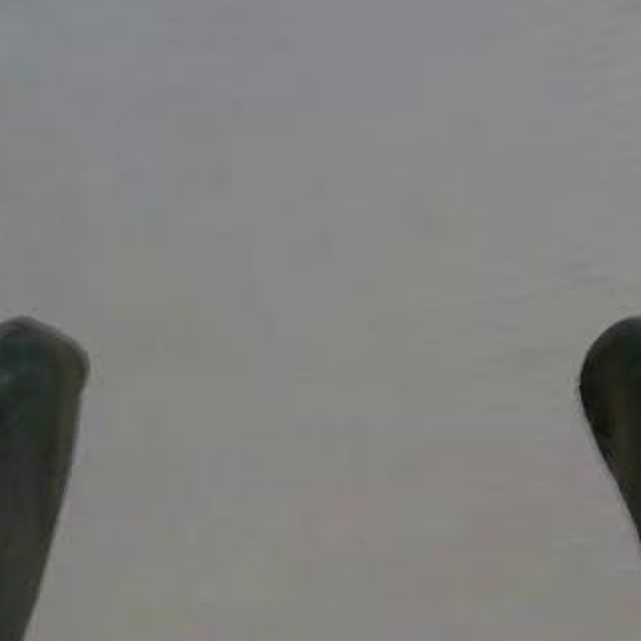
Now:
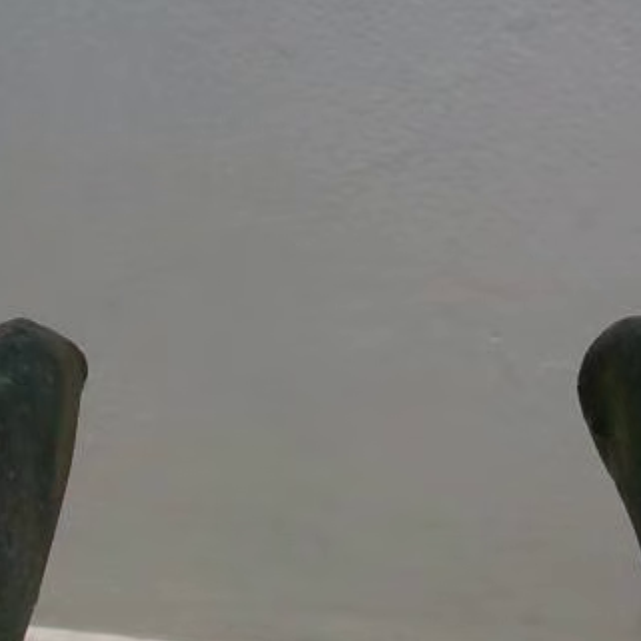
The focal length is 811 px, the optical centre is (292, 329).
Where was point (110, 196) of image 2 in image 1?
[197, 362]
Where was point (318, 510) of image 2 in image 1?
out of view
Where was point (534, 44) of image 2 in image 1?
out of view
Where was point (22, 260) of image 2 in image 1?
hidden
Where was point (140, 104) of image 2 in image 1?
[277, 260]
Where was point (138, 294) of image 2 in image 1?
[203, 473]
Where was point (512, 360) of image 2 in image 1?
out of view
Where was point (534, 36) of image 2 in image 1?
out of view
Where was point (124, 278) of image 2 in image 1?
[188, 454]
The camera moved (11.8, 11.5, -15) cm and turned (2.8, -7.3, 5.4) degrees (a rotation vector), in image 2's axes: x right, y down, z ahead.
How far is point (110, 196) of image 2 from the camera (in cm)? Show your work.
In image 1: (197, 362)
Lens distortion: small
With the camera's turn undone = (197, 362) rotated by (-2.8, 7.3, -5.4) degrees = (306, 405)
Shift in y = 405 − 196 = 209 px
Pixels from centre = 405 − 329 = 76 px
Depth = (focal length × move down − pixels from centre × move ahead) ÷ shift = (811 × 11.5 − 76 × (-15)) ÷ 209 = (9326.5 − (-1140)) ÷ 209 = 10466.5 ÷ 209 = 50.1 cm
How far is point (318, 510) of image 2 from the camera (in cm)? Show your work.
In image 1: out of view, so can't triangulate
Depth by eye ≈ 66.8 cm
